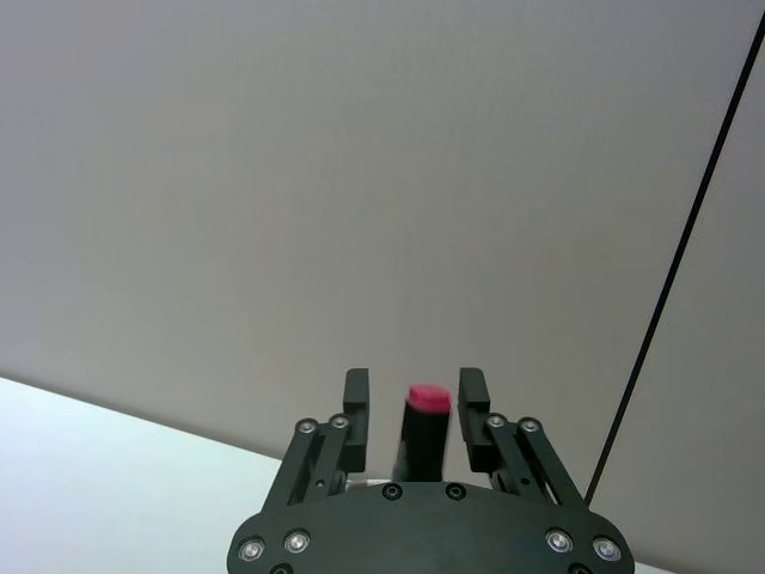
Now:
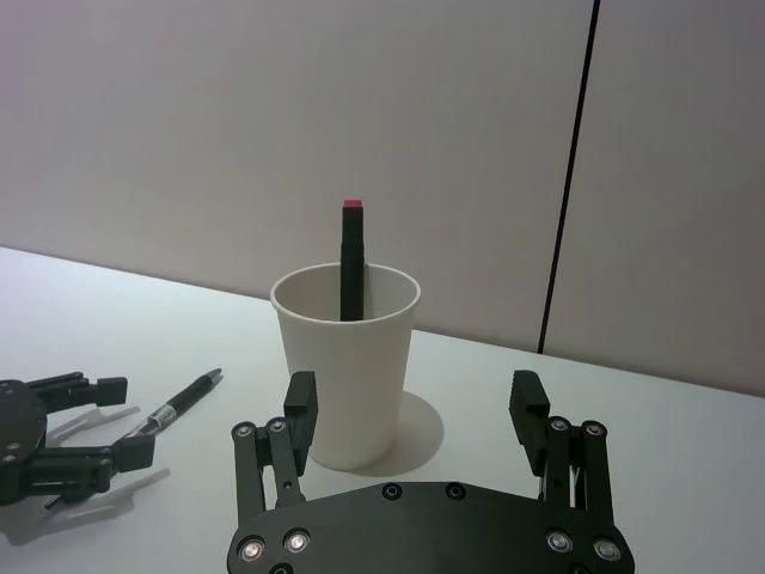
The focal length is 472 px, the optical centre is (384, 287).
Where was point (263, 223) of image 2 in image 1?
[187, 323]
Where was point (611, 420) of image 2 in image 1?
out of view
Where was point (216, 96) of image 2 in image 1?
[137, 132]
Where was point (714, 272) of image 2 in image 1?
out of view
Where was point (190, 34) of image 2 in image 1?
[105, 32]
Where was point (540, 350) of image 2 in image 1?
hidden
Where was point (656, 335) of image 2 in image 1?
[735, 537]
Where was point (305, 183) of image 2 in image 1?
[262, 278]
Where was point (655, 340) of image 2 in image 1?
[732, 542]
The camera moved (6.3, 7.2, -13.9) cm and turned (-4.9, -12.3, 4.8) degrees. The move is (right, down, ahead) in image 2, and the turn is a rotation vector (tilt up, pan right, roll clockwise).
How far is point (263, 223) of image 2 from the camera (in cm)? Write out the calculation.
Same point in image 1: (187, 323)
Lens distortion: small
With the camera's turn undone = (187, 323) rotated by (4.9, 12.3, -4.8) degrees = (300, 293)
Parallax in y = 293 - 223 = 70 px
Pixels from centre = 293 - 287 = 6 px
Depth = (focal length * move down - pixels from centre * move ahead) / parallax = (472 * 7.2 - 6 * (-13.9)) / 70 = (3398.4 - (-83.4)) / 70 = 3481.8 / 70 = 49.7 cm
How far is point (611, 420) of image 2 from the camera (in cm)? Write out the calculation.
Same point in image 1: out of view, so can't triangulate
Estimated depth: about 34.4 cm
